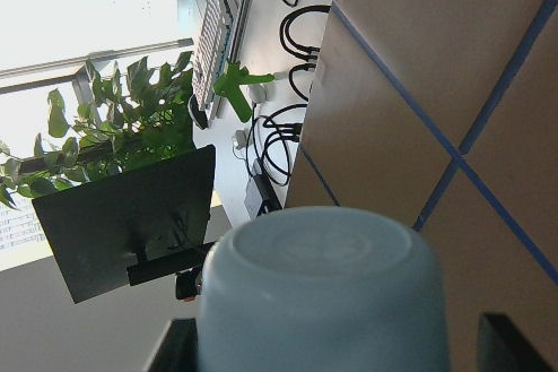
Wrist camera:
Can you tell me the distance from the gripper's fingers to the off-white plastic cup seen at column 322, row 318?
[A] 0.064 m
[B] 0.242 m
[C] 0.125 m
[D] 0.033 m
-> A
